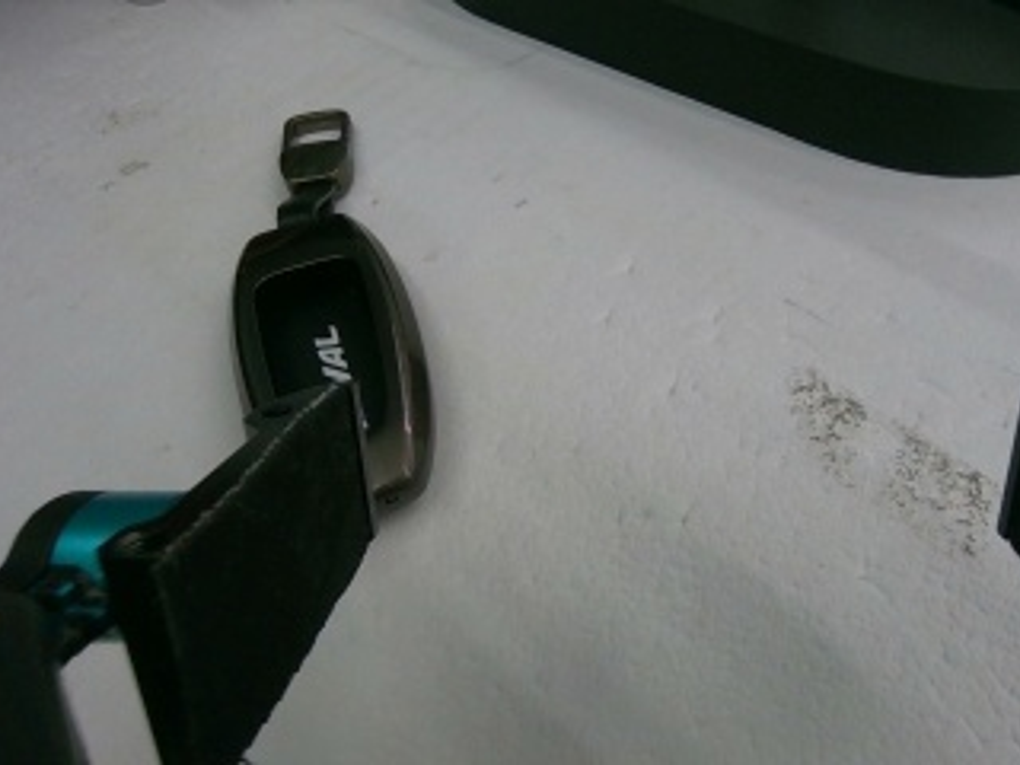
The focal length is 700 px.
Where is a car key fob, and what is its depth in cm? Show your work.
Location: (323, 317)
Opposite edges: (238, 331), (407, 297)
Size in pixels = √((407 − 238)² + (331 − 297)²) = 172 px
Physical size ≈ 3.8 cm
Depth = focal length × physical size / size in pixels = 700 × 3.8 / 172 = 15.5 cm
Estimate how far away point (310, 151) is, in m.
0.212
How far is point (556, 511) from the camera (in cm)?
14.7
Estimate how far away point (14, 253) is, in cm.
19.7
